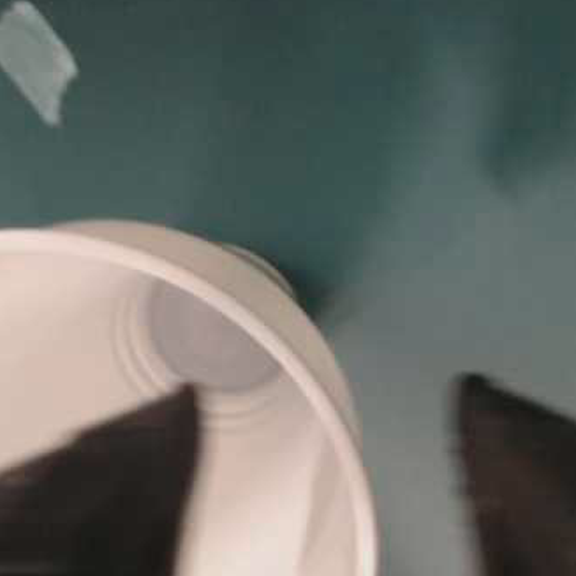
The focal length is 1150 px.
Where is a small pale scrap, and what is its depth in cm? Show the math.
Pixel: (20, 39)
Edges: (0, 16), (64, 93)
Size in pixels = √((64 - 0)² + (93 - 16)²) = 100 px
Actual size ≈ 1.7 cm
Distance from the camera = focal length · actual size / size in pixels = 1150 · 1.7 / 100 = 19.6 cm
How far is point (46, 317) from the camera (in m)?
0.192
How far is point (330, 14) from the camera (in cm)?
19.2
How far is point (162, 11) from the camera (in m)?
0.195
